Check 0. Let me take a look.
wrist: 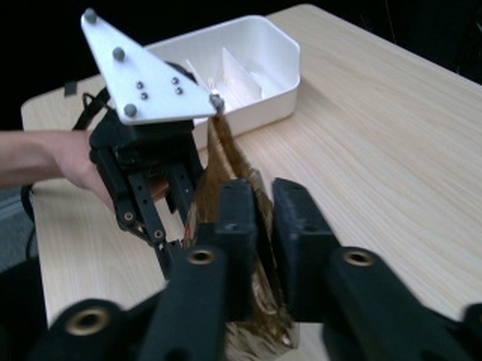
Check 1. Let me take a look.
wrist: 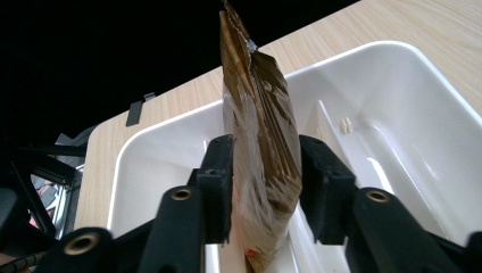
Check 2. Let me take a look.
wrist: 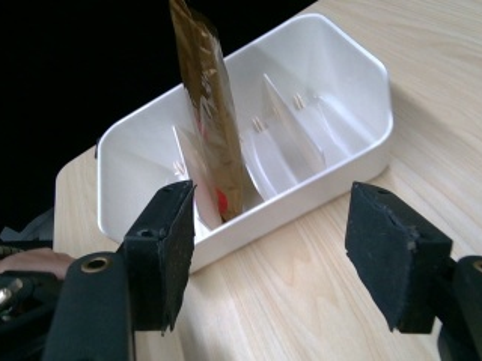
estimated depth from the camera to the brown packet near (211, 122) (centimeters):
22.9
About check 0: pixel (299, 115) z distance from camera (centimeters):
46.0
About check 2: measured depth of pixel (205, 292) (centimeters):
28.2
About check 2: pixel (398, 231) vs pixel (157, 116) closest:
pixel (398, 231)
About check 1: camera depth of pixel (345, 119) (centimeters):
23.7
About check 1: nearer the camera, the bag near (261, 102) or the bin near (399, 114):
bag
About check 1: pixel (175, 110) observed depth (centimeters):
35.5
